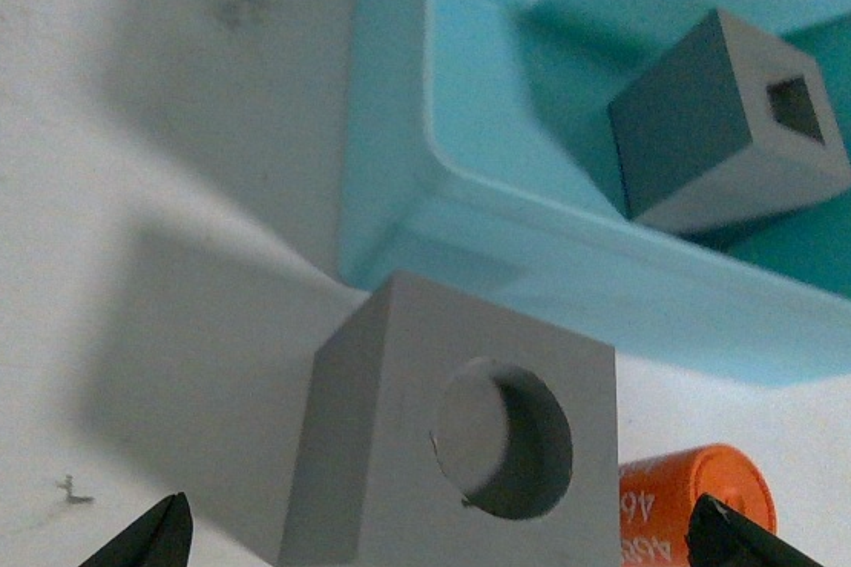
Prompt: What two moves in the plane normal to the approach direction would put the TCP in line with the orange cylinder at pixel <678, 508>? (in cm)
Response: right: 10.2cm and down: 8.4cm

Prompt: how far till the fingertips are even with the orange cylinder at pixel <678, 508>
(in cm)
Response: approx. 8.9cm

